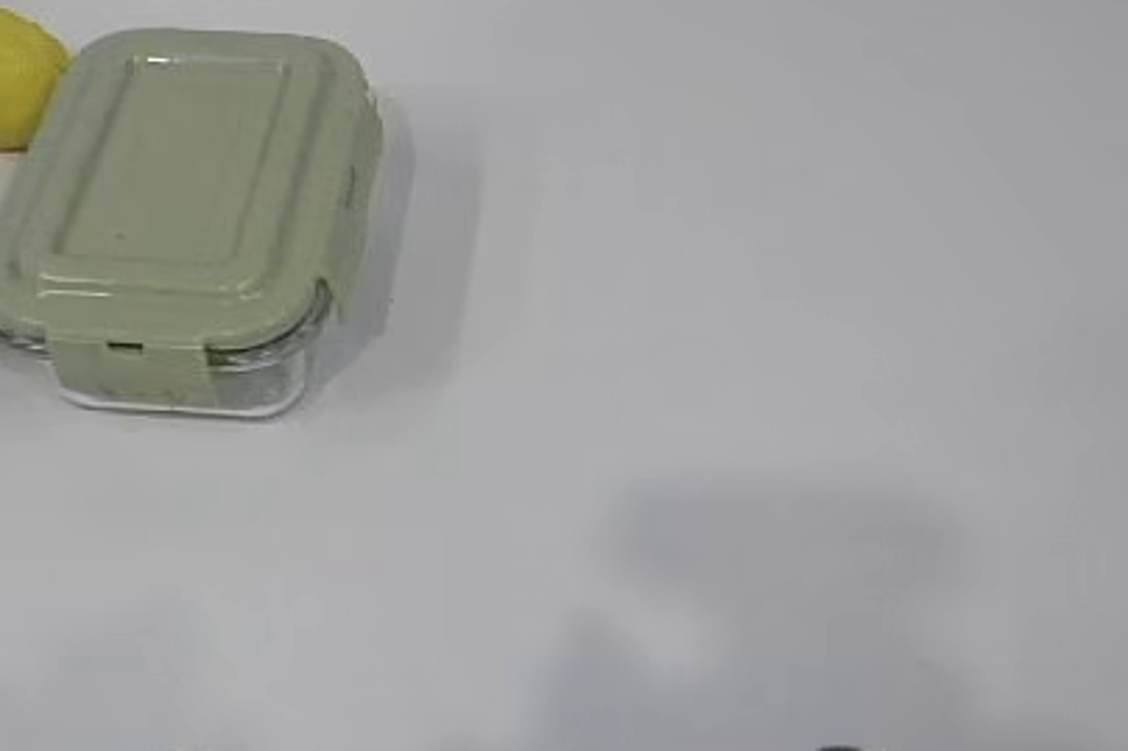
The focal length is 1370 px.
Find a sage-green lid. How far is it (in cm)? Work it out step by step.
Pixel: (185, 205)
Opposite edges: (13, 186), (362, 247)
Size in pixels = √((362 - 13)² + (247 - 186)²) = 354 px
Actual size ≈ 10.6 cm
Distance from the camera = focal length × actual size / size in pixels = 1370 × 10.6 / 354 = 41.0 cm
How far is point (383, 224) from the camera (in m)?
0.493
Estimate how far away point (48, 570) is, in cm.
41.0
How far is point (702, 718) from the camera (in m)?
0.379
